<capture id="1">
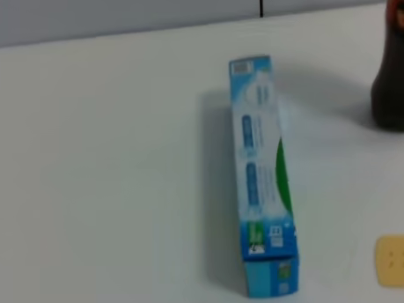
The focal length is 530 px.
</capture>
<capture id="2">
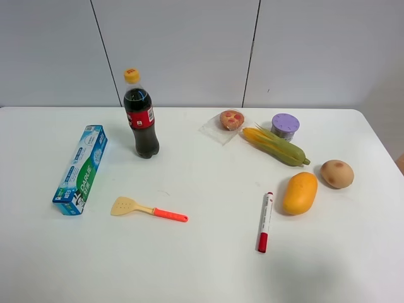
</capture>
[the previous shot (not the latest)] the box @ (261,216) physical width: 0.042 meters
